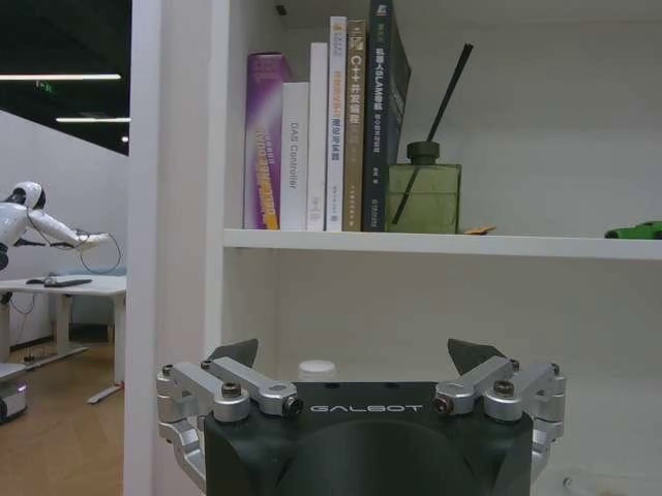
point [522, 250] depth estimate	375 millimetres
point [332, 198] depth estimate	446 millimetres
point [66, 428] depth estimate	2218 millimetres
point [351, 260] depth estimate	629 millimetres
